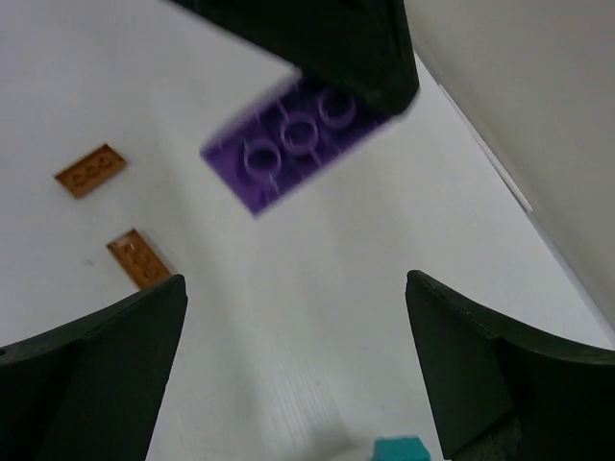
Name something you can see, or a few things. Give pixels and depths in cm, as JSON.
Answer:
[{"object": "purple brick", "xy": [300, 142], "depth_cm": 12.8}]

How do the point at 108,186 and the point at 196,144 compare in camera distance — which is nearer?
the point at 108,186

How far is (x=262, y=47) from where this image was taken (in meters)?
0.109

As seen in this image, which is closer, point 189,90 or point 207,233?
point 207,233

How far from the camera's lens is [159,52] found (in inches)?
19.42

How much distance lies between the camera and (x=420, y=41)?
62.4cm

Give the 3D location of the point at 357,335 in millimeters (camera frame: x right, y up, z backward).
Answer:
(49, -104, -385)

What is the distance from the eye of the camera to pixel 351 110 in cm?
12.1

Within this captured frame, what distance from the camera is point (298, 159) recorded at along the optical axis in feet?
0.428

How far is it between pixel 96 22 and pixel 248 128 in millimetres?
515

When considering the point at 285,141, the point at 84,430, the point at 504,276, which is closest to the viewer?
the point at 84,430

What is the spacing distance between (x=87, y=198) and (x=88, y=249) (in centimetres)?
5.8

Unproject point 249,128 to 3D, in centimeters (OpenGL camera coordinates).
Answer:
(-2.0, 3.4, -12.3)

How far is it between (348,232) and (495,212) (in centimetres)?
20.6

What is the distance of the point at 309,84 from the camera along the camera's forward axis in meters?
0.117

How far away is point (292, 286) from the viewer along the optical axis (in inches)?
15.50

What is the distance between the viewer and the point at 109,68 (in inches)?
18.37

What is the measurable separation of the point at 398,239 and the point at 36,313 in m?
0.370
